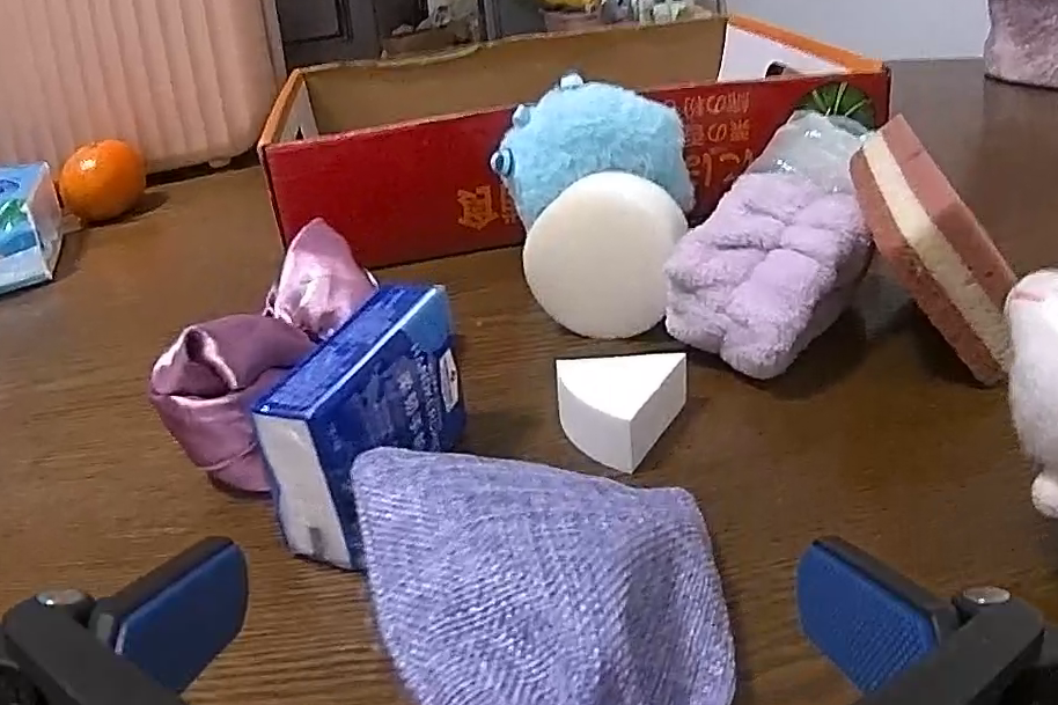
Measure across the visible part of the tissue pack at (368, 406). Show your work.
Real span: about 8.4 cm
Endpoints: (280, 523), (448, 302)
Span in pixels = sqrt((448 - 280)^2 + (523 - 302)^2) = 278 px
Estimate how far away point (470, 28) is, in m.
4.179
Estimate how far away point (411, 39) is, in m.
4.302
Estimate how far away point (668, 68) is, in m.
0.627
